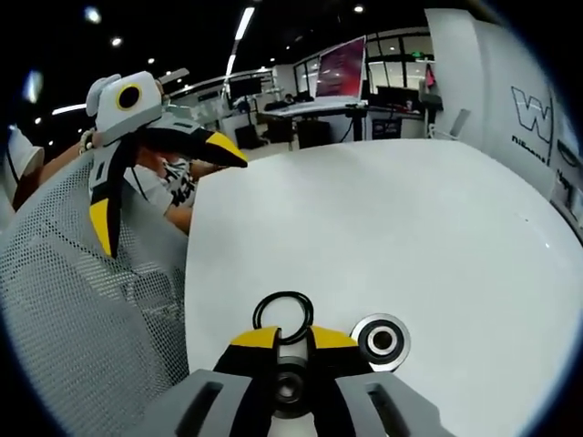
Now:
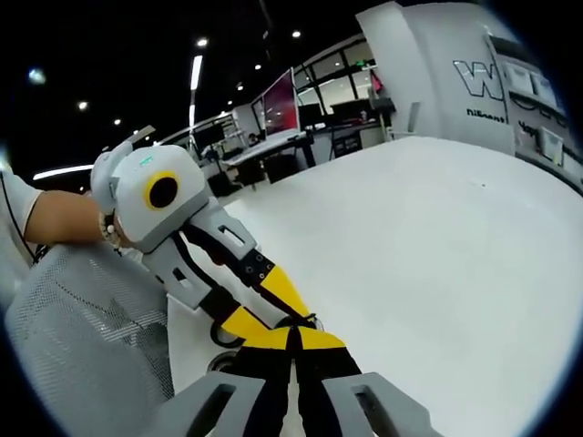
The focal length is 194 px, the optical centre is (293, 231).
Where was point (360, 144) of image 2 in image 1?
[399, 131]
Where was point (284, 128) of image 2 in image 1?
[341, 94]
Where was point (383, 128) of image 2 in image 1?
[426, 124]
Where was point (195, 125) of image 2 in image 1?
[231, 74]
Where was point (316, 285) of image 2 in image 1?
[387, 279]
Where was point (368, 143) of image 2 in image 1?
[409, 133]
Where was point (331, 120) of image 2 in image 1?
[375, 100]
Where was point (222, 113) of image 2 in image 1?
[262, 68]
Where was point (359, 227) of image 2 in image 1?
[426, 222]
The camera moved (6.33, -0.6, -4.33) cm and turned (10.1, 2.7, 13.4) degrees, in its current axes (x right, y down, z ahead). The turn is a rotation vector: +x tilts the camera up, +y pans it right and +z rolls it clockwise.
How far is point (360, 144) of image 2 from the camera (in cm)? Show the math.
Match in image 1: (399, 131)
Lens distortion: too large to triangulate
Depth by eye ≈ 190.1 cm
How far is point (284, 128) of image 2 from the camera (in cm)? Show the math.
Match in image 1: (341, 94)
Lens distortion: too large to triangulate
Depth by eye ≈ 61.3 cm
